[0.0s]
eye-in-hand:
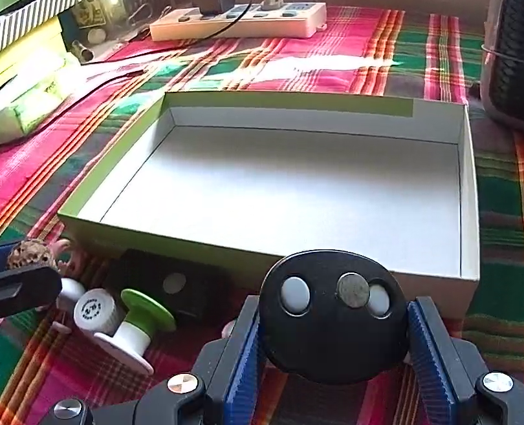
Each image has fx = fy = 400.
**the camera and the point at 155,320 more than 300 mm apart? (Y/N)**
N

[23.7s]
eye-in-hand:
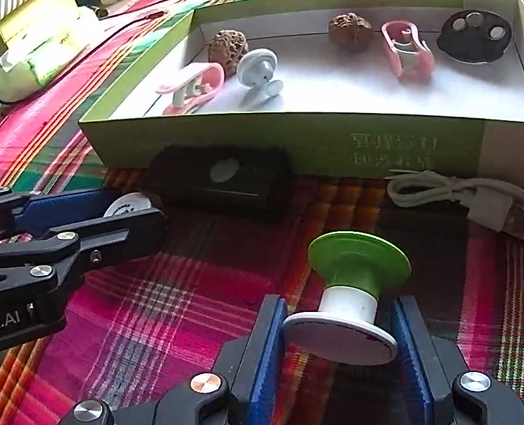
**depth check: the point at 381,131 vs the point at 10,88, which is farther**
point at 10,88

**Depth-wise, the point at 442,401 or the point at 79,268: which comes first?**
point at 442,401

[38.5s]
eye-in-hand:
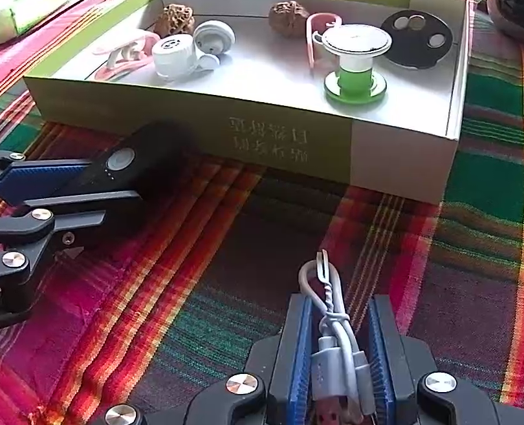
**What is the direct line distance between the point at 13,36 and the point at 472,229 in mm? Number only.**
478

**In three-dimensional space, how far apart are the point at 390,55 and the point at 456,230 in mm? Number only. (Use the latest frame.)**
120

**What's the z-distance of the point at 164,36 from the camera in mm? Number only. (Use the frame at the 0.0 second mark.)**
536

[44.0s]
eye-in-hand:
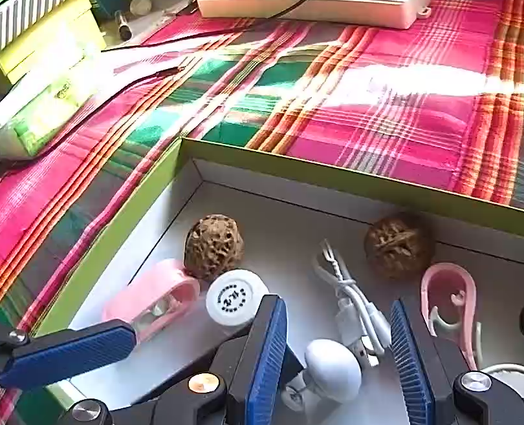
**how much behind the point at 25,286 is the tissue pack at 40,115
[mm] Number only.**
91

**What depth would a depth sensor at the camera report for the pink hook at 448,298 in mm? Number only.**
137

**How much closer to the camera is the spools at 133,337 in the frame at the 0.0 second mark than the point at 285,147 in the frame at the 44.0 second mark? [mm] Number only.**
63

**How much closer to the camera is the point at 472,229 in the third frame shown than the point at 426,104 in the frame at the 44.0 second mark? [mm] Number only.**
89

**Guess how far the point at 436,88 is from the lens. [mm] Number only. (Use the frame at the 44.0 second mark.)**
237

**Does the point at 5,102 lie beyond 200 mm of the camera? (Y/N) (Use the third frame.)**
Y

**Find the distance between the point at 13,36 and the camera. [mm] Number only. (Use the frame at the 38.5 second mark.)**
358

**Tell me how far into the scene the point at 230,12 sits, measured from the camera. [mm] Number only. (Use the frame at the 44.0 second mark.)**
400

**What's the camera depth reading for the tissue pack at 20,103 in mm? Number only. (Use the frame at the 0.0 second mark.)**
389

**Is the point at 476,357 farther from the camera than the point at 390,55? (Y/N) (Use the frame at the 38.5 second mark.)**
N

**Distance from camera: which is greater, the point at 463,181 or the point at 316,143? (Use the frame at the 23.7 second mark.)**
point at 316,143

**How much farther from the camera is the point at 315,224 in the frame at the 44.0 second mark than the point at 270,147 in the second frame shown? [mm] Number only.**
28

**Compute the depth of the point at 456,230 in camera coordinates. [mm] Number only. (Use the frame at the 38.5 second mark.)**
139

